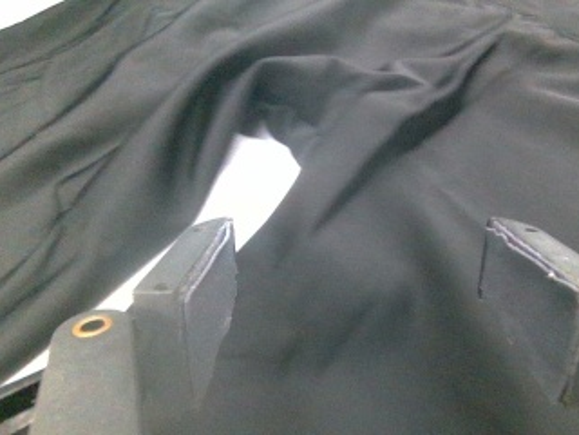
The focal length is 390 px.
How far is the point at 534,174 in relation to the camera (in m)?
0.173

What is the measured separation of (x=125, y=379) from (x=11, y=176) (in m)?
0.166

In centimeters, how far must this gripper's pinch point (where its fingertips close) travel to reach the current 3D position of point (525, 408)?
7.4

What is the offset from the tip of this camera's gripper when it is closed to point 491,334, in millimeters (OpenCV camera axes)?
(50, 31, 17)

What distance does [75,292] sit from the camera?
6.17 inches

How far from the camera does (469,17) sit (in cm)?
23.3

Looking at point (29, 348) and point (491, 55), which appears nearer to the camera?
point (29, 348)

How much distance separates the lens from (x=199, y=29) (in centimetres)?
23.8

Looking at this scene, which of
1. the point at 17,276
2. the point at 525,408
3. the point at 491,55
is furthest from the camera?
the point at 491,55

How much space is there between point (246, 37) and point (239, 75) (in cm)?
2.9

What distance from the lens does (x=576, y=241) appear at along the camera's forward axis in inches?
5.99

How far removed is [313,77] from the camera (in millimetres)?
204

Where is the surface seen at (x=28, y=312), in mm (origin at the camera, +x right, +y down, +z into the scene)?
(-96, 35, 152)

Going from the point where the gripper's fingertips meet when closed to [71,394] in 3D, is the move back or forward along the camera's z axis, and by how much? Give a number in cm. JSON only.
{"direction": "back", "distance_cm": 5.7}

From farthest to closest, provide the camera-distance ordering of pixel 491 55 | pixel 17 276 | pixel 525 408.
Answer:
1. pixel 491 55
2. pixel 17 276
3. pixel 525 408

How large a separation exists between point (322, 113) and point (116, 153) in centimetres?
10.1

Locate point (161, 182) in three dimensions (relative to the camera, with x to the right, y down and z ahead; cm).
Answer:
(-5.7, -1.6, 18.1)

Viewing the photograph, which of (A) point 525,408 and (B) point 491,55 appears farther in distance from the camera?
(B) point 491,55

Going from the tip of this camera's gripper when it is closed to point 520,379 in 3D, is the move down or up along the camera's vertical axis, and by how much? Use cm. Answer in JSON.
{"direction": "down", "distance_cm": 4.2}

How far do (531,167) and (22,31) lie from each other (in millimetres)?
287

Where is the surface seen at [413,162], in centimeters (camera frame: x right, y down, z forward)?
(5.9, -2.6, 18.3)

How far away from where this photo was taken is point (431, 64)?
211mm

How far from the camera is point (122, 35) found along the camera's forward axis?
238mm

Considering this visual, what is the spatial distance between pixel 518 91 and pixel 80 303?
22.8cm

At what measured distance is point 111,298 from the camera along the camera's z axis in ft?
0.527

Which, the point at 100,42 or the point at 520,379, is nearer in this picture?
the point at 520,379

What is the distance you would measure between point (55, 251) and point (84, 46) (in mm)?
134
